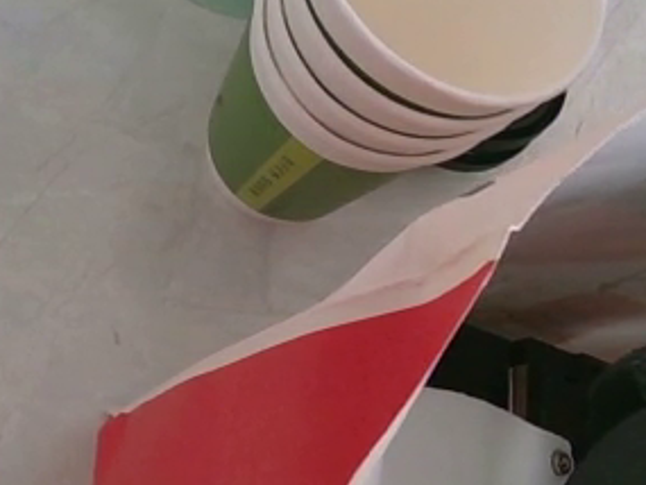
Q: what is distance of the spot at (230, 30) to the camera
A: 38.3cm.
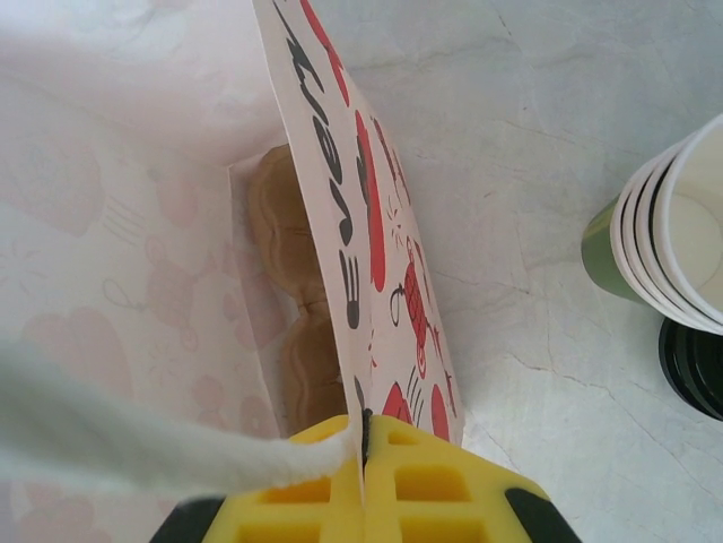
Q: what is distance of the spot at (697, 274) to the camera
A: 24.8cm.
